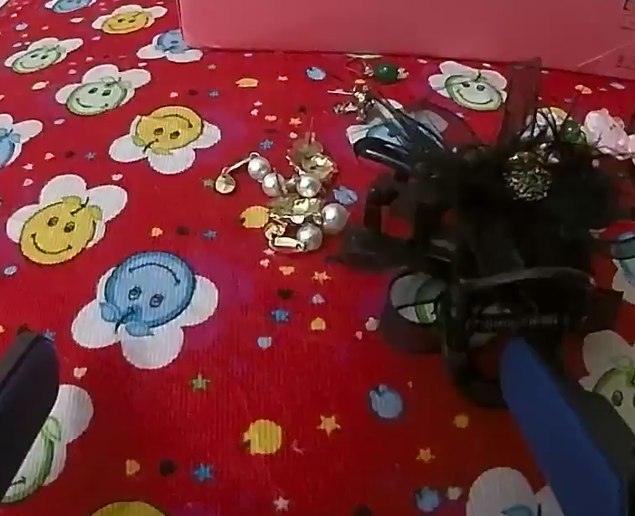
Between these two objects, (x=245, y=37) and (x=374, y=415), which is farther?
(x=245, y=37)

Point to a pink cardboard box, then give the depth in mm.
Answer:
(415, 18), 205 mm

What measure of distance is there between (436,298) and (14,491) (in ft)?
0.398

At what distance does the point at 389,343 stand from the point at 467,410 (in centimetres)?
2.7

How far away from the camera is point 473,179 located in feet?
0.399

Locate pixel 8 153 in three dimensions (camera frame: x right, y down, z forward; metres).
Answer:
(-0.119, -0.038, 0.170)

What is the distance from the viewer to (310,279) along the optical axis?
145mm

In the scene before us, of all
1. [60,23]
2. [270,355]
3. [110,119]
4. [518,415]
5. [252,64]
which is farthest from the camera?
[60,23]

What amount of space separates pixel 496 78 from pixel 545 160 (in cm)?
11.4

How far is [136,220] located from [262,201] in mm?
41

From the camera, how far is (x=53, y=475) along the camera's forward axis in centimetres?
10.4

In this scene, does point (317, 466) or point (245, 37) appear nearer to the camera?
point (317, 466)

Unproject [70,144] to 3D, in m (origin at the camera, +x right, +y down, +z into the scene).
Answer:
(-0.093, -0.041, 0.174)

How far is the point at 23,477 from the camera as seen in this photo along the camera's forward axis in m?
0.102

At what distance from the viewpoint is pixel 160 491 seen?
105 millimetres

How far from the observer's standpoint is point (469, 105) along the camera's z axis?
7.95 inches

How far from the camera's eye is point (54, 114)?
186mm

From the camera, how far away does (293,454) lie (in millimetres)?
113
